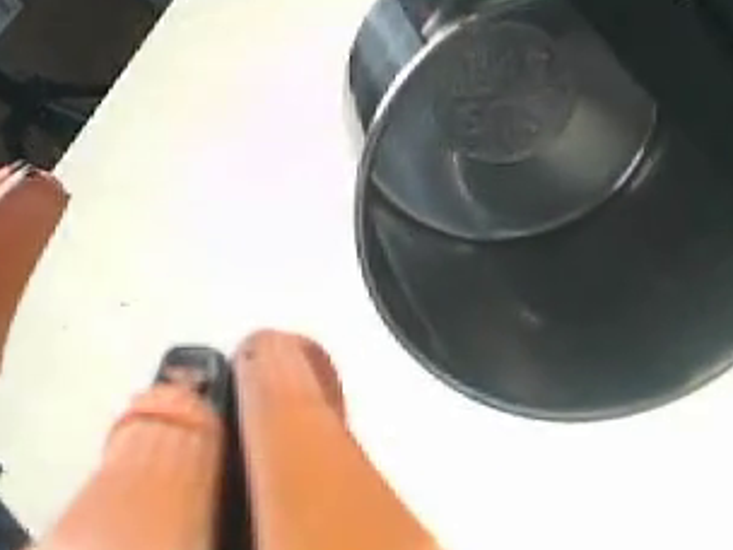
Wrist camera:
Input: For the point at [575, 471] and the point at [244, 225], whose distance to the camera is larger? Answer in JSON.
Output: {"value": "point at [244, 225]"}
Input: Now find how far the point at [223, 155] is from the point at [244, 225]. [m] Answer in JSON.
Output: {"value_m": 0.084}
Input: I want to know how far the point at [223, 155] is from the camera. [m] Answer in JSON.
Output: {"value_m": 0.832}
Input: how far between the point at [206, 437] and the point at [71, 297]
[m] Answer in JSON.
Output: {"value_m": 0.796}
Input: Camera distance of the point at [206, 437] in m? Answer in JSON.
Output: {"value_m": 0.095}
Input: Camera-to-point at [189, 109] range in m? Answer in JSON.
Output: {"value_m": 0.901}
